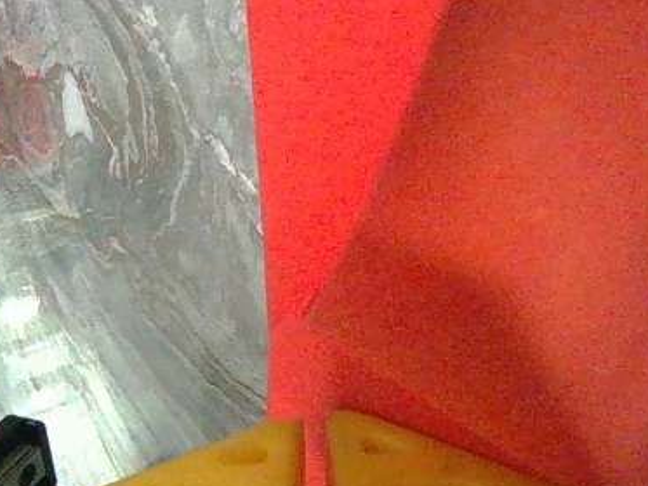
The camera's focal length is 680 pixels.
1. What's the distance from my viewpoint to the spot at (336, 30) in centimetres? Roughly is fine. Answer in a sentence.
The picture puts the spot at (336, 30) at a depth of 8 cm.
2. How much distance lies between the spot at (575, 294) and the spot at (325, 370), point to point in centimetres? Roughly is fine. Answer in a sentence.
distance from the spot at (575, 294) to the spot at (325, 370) is roughly 4 cm
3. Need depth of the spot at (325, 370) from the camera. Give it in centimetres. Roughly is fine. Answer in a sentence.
The distance between the camera and the spot at (325, 370) comes out to 10 cm.
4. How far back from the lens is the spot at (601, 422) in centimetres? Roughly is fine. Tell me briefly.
The spot at (601, 422) is at a depth of 6 cm.
